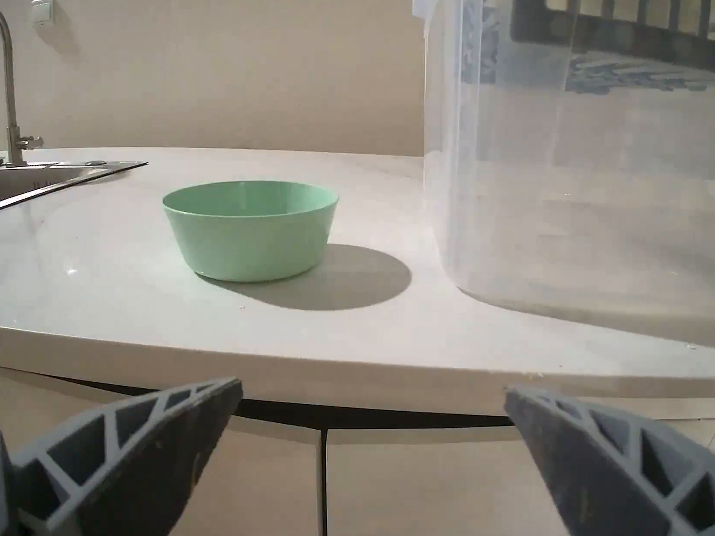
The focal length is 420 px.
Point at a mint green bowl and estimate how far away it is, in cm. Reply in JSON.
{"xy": [250, 227], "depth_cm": 23.6}
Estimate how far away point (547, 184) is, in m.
0.217
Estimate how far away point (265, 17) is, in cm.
103.8
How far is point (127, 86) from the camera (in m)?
1.110
